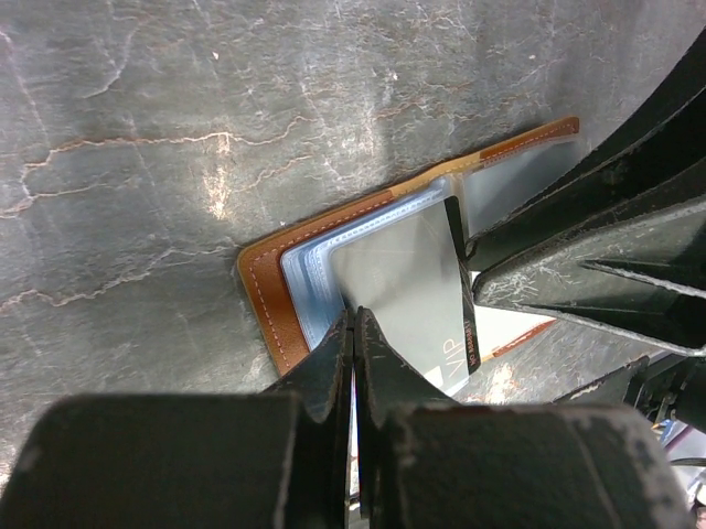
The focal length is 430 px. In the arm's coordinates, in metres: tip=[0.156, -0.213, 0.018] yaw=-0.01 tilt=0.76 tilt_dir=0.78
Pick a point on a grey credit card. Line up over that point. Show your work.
Grey credit card: at (398, 272)
Spot straight below the gripper: (335, 310)
Gap right in the picture ≈ 0.023 m
Gap up in the picture ≈ 0.012 m
Picture right, in the arm's axes = (cos(yaw), sin(yaw)) = (cos(-0.01), sin(-0.01)) = (1.000, -0.010)
Picture up, in the arm's axes = (-sin(yaw), cos(yaw)) = (0.010, 1.000)
Move = gap right · picture right + gap up · picture up = 0.023 · (1.000, -0.010) + 0.012 · (0.010, 1.000) = (0.023, 0.012) m
Goal = tip + move = (0.156, -0.213) + (0.023, 0.012) = (0.179, -0.201) m
Length of the move = √(0.023² + 0.012²) = 0.026 m
Lined up before moving (within 0.02 m)? 0.026 ≥ 0.02, so no
